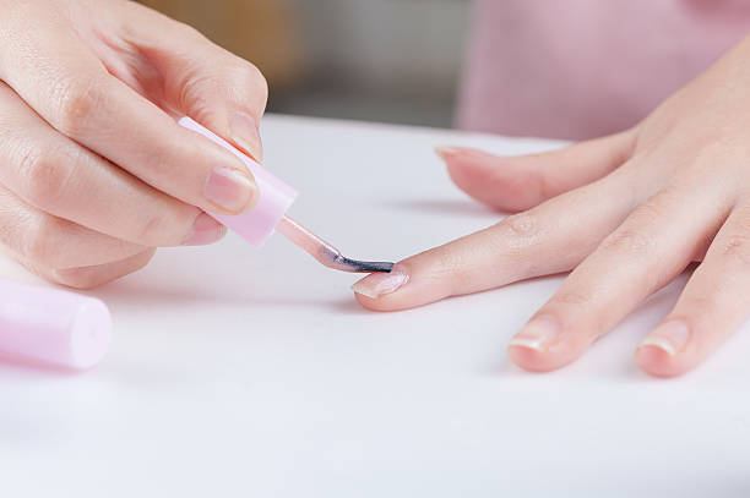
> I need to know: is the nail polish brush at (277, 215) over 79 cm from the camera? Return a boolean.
false
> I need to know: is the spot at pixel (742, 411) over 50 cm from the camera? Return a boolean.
false
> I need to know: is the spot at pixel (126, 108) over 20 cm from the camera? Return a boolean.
true
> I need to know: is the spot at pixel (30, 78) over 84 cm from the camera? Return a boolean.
false
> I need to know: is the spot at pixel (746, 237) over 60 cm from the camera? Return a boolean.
false
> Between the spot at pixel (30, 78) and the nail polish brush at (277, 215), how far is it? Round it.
0.07 m
